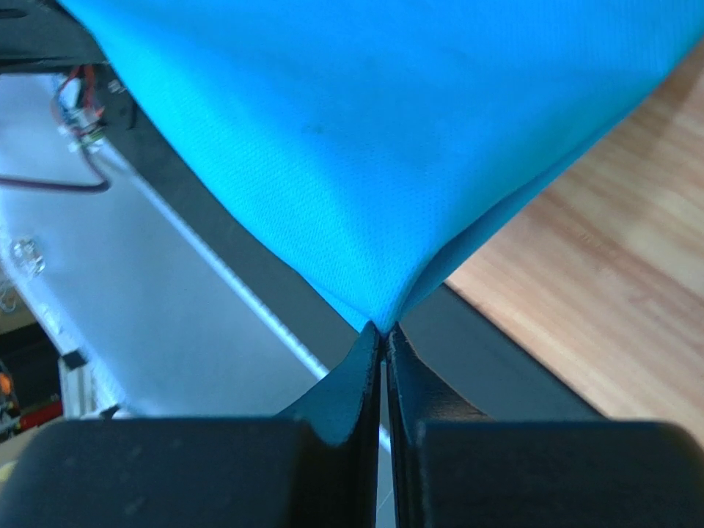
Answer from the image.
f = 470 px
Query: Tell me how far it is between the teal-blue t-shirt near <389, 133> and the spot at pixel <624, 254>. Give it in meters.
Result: about 0.107 m
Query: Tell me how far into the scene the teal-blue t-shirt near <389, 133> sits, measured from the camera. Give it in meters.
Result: about 0.142 m
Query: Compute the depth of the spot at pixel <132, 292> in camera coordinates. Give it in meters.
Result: about 0.523 m
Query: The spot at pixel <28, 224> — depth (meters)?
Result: about 0.709 m
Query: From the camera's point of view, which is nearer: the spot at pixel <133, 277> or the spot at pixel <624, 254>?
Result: the spot at pixel <624, 254>
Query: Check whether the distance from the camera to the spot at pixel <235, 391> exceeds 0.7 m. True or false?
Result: false
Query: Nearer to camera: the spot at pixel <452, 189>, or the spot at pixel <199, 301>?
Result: the spot at pixel <452, 189>
